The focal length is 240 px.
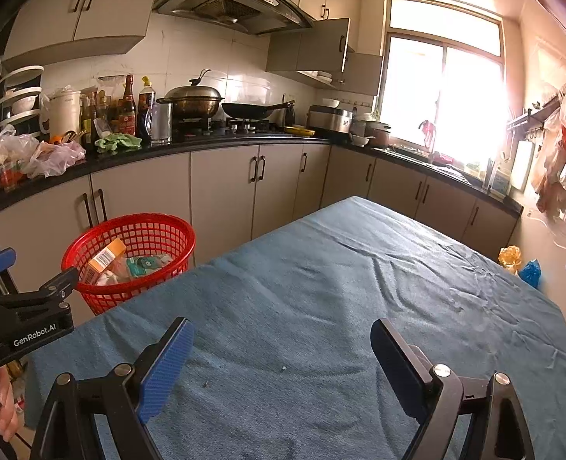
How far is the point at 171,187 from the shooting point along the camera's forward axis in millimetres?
821

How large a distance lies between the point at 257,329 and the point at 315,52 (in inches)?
66.41

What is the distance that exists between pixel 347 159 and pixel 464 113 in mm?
1178

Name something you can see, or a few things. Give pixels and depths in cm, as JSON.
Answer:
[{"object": "blue tablecloth", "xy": [344, 295], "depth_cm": 25.8}]

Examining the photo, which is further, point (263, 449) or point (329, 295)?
point (329, 295)

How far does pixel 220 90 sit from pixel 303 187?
878mm

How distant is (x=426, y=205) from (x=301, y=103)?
144.8 centimetres

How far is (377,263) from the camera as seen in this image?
32.9cm

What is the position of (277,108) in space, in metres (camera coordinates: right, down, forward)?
(-0.030, -0.671, 1.191)

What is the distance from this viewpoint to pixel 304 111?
208.5 centimetres

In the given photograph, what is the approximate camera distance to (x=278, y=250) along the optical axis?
322 mm

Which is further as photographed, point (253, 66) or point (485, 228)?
point (253, 66)

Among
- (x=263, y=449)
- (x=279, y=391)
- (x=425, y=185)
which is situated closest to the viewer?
(x=263, y=449)

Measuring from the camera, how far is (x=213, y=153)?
3.008ft

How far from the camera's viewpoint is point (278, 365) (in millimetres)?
170

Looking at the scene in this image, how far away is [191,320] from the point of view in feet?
0.640

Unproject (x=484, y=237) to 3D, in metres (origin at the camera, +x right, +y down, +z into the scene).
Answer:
(1.280, 0.010, 1.119)

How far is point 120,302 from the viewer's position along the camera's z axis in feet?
0.691
